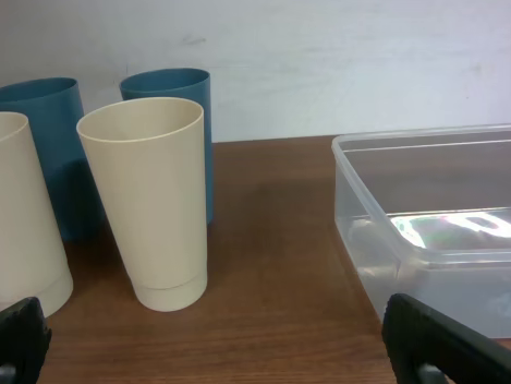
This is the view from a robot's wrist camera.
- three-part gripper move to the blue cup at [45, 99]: left 16 cm; up 0 cm; forward 26 cm
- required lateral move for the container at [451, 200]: right
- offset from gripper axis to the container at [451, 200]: right 26 cm; down 11 cm
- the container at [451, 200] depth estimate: 39 cm
